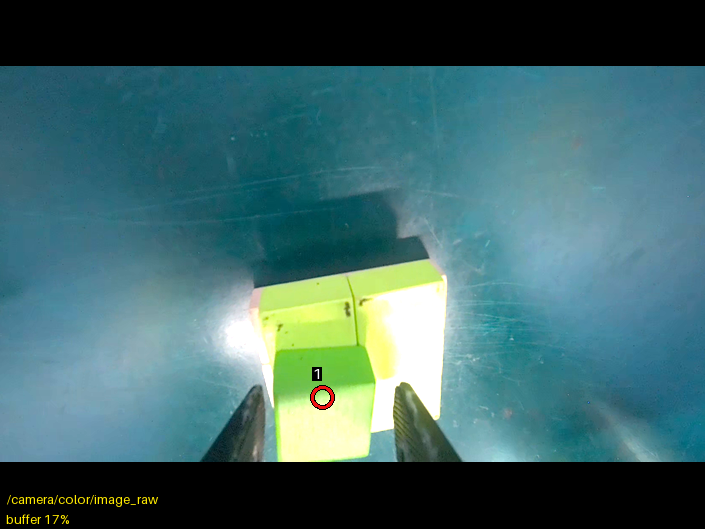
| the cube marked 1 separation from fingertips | 0.4 inches |
